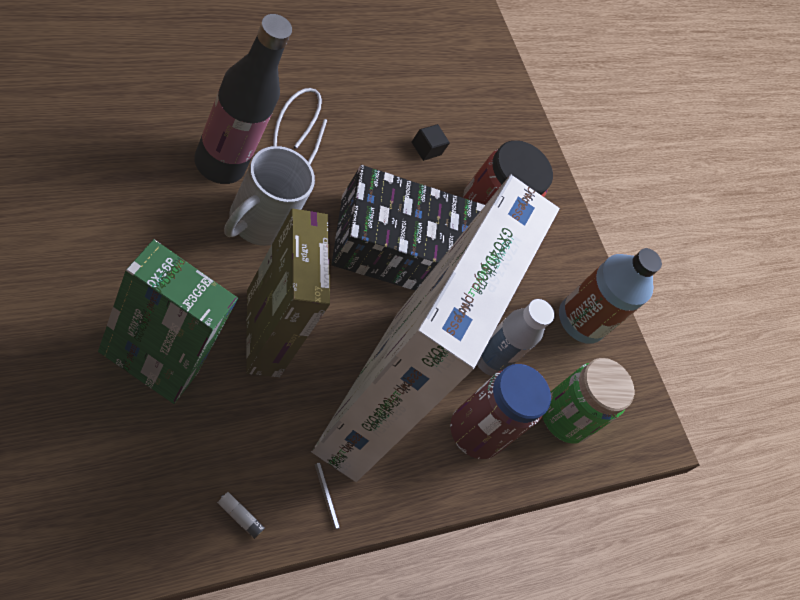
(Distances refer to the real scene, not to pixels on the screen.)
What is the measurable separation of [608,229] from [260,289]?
1541 mm

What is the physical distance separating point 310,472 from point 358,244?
0.834ft

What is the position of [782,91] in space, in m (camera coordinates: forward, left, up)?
(3.007, -1.074, 0.585)

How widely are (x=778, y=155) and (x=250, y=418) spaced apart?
218.6 centimetres

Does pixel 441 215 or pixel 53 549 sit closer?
pixel 53 549

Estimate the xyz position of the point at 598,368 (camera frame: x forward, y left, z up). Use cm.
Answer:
(115.6, -21.4, -7.4)

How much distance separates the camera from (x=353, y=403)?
0.99m

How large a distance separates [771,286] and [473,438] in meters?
1.71

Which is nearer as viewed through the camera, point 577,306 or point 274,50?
point 274,50

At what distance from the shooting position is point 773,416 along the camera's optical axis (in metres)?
2.41

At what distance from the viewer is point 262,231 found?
116.1cm

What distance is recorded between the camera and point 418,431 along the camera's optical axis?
3.772 feet

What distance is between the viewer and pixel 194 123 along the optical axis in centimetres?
123.0

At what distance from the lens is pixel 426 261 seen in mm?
1183

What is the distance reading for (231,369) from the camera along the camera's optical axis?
1.10 meters

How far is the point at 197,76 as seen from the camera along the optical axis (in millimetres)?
1263

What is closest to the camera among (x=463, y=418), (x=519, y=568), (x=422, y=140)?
(x=463, y=418)
